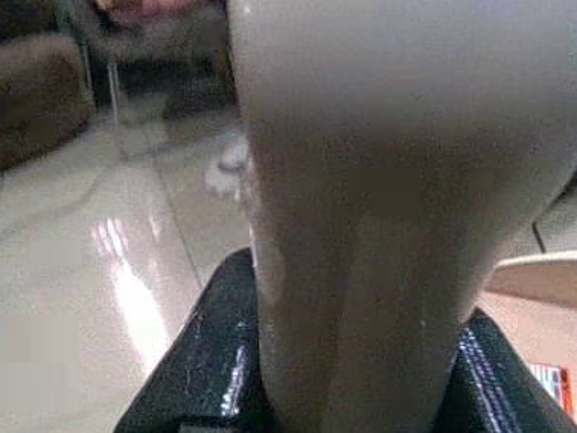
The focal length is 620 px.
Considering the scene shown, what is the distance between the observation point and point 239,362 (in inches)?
2.43

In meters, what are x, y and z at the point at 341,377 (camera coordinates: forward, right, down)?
(0.056, 0.005, 0.015)

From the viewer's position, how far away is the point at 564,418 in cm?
6.5

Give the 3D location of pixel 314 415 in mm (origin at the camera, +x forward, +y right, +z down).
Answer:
(60, 3, 19)

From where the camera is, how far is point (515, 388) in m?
0.062

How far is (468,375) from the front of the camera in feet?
0.208

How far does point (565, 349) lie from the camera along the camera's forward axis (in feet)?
1.775

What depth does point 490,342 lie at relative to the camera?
0.223ft

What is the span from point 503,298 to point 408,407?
549 millimetres

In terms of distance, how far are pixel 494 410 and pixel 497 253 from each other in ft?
0.055

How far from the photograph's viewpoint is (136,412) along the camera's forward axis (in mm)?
61

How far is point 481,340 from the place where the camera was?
68 millimetres

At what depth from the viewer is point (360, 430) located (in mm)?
60

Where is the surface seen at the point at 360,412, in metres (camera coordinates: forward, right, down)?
(0.058, 0.007, 0.019)
